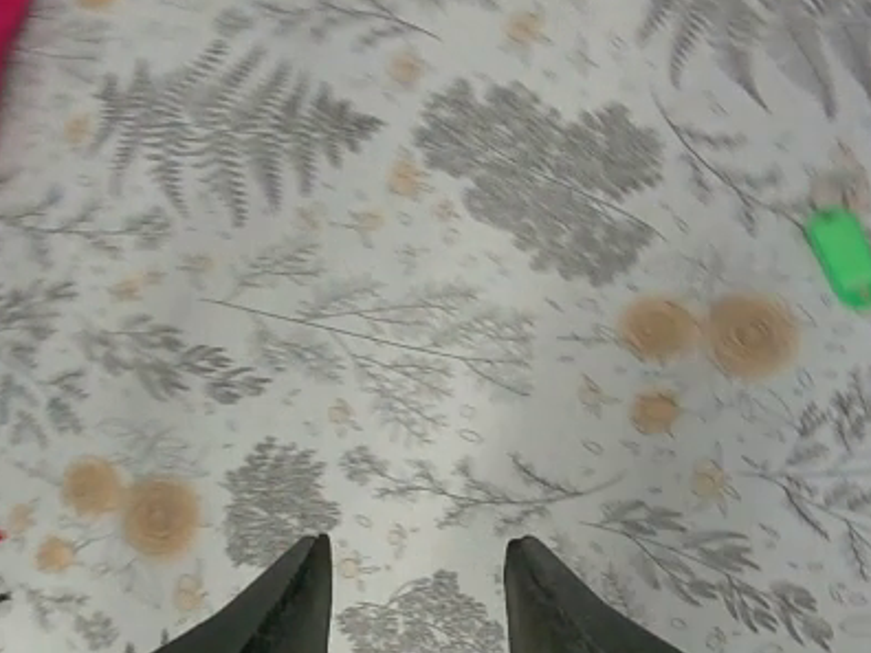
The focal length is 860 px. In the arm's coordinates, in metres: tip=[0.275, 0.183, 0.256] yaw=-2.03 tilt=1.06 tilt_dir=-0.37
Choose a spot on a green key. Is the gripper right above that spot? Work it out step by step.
Green key: at (843, 247)
Where the gripper would land: (513, 581)
Error right in the image ~ 0.150 m
Error up in the image ~ 0.146 m
Image right, in the arm's axes = (cos(yaw), sin(yaw)) = (cos(-2.03), sin(-2.03)) = (-0.443, -0.896)
Image up, in the arm's axes = (-sin(yaw), cos(yaw)) = (0.896, -0.443)
Move = error right * image right + error up * image up = 0.150 * (-0.443, -0.896) + 0.146 * (0.896, -0.443) = (0.064, -0.199) m
Goal = tip + move = (0.275, 0.183) + (0.064, -0.199) = (0.339, -0.016) m
Length of the move = sqrt(0.064**2 + (-0.199)**2) = 0.209 m
Lined up (within 0.02 m)? 0.209 >= 0.02, so no
